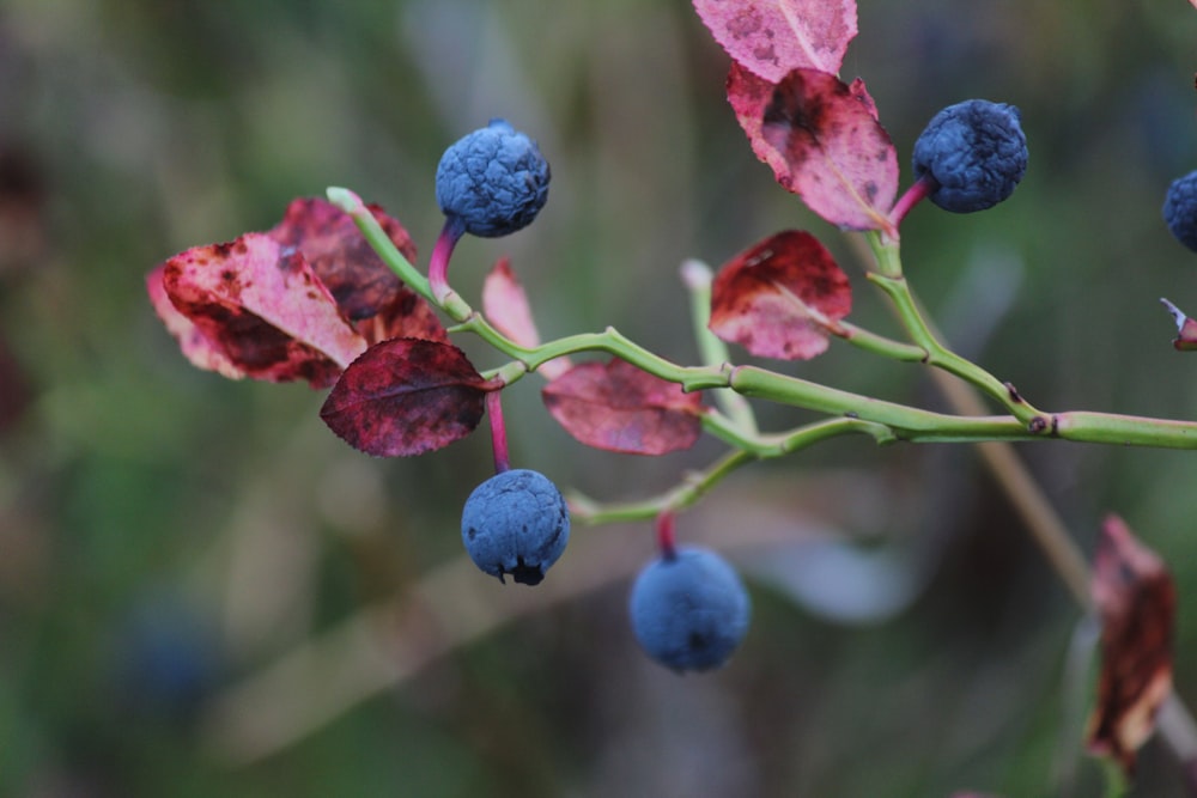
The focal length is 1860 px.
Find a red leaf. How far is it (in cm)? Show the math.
Location: (1131, 643)
Edge pixels: (1124, 523), (1129, 774)
Size in pixels = sqrt((1129 - 1124)^2 + (774 - 523)^2) = 251 px
Real size ≈ 1.6 cm
Distance from the camera = focal length * real size / size in pixels = 1860 * 1.6 / 251 = 11.9 cm
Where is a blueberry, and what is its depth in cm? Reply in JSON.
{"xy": [690, 609], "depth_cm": 12.1}
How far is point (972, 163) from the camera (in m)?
0.10
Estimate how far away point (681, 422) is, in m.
0.11
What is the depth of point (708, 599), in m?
0.12
